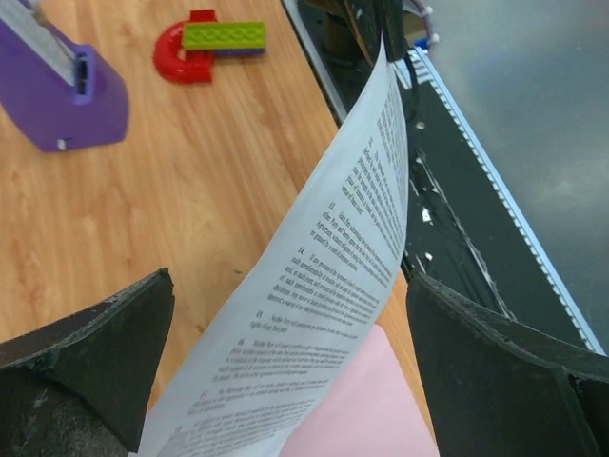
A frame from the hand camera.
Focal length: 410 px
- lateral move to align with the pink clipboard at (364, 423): 7 centimeters to the right
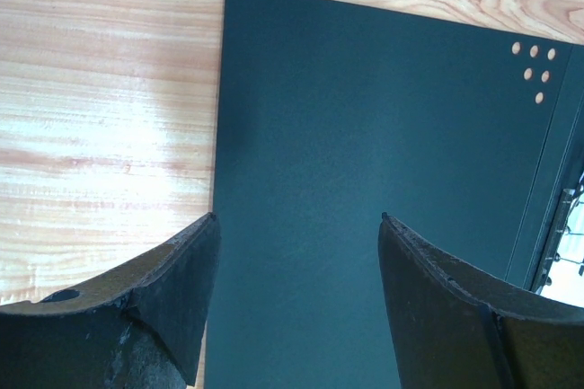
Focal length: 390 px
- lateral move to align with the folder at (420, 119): 8 centimeters to the right
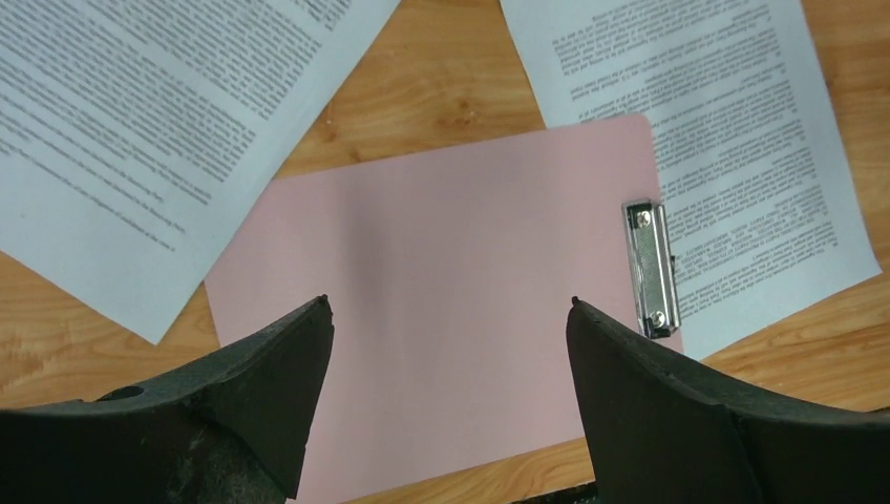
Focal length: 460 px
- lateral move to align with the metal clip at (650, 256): 14 centimeters to the right
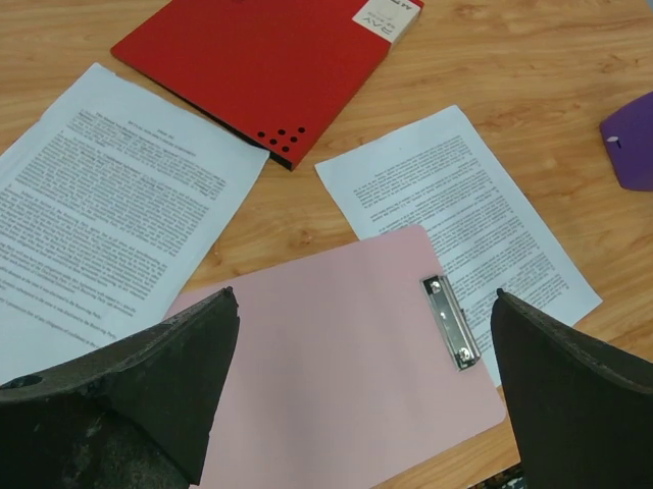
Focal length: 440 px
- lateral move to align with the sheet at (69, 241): 27 centimeters to the left
